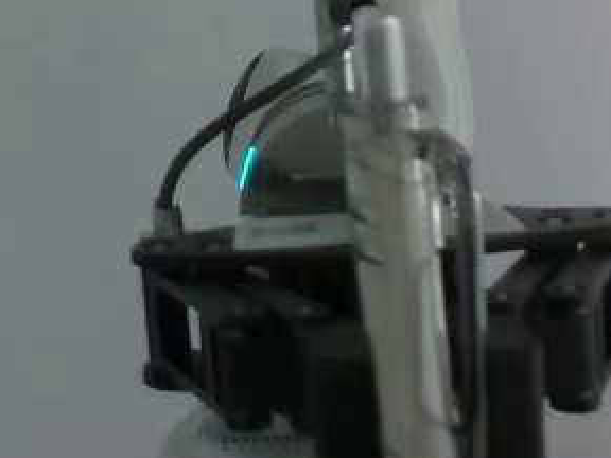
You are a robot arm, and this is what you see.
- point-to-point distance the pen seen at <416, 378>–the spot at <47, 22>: 58.0 cm
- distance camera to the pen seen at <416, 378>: 27.6 cm
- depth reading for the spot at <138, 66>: 82.2 cm
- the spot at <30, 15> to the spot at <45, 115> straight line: 6.5 cm
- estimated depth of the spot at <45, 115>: 81.6 cm
